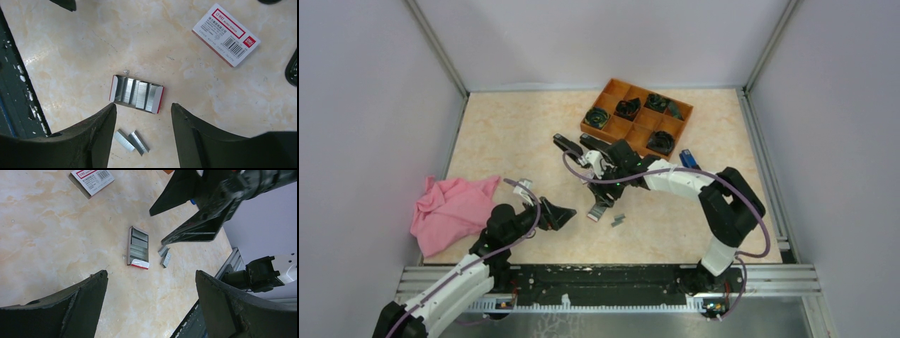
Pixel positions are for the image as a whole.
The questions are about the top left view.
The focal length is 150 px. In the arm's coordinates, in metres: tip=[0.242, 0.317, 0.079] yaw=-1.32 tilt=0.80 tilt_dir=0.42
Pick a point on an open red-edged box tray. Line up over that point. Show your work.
Open red-edged box tray: pixel (136, 95)
Where the gripper would land: (152, 97)
Gap right in the image ≈ -0.023 m
Gap up in the image ≈ 0.001 m
Image right, in the arm's axes = (cos(yaw), sin(yaw)) = (cos(-1.32), sin(-1.32)) = (0.248, -0.969)
Image up, in the arm's axes = (-sin(yaw), cos(yaw)) = (0.969, 0.248)
Move = gap right × image right + gap up × image up = -0.023 × (0.248, -0.969) + 0.001 × (0.969, 0.248) = (-0.005, 0.023) m
New position = tip + move = (0.242, 0.317) + (-0.005, 0.023) = (0.237, 0.340) m
Length of the move = √((-0.005)² + 0.023²) = 0.024 m
Already lined up (within 0.02 m)? 0.024 ≥ 0.02, so no
